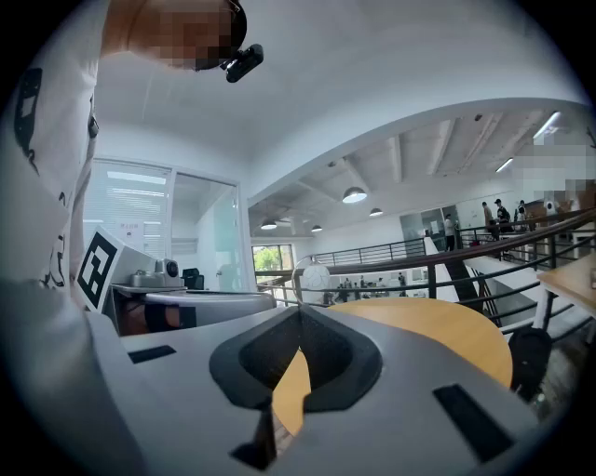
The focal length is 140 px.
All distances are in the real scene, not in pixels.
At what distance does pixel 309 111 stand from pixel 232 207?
174.0 centimetres

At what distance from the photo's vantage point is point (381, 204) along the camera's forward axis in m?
5.183

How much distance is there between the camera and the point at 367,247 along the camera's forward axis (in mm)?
5553

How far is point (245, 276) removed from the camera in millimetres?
1792

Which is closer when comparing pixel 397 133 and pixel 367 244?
pixel 397 133

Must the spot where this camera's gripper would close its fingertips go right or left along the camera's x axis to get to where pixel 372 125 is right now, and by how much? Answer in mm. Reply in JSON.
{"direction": "right", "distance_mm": 680}

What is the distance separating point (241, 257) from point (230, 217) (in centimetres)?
68.2

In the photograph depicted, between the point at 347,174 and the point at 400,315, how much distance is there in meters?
4.353

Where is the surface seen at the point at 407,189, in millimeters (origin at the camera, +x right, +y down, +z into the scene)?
(4273, -1937, 4614)

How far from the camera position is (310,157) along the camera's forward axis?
1412mm

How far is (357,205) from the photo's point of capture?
5.529 m

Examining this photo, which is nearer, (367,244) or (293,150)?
(293,150)

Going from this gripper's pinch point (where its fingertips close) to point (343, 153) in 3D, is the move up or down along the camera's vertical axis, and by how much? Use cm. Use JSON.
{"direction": "up", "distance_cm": 94.9}

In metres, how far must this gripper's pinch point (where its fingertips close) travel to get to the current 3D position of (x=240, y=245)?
1.926

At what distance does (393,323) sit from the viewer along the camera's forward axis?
0.565 meters

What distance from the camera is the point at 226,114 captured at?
5.369 feet

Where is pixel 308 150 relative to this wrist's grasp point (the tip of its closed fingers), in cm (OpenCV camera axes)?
(11.1, -104.4, 132.6)

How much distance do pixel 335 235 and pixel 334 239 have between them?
174mm

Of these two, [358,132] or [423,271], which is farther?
[423,271]

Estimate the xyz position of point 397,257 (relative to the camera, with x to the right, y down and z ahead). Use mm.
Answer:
(3948, 774, 5006)

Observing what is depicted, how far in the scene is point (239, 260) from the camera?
1857 millimetres

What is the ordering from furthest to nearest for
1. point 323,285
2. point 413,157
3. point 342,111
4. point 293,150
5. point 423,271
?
point 423,271
point 413,157
point 293,150
point 342,111
point 323,285

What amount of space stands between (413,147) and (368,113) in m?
3.409

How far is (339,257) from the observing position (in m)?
6.209

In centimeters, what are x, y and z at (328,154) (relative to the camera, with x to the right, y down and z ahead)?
(30.4, -88.0, 134.4)

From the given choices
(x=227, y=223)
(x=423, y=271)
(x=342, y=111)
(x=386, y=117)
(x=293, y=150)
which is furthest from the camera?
(x=423, y=271)

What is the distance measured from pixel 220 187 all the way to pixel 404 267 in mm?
2361
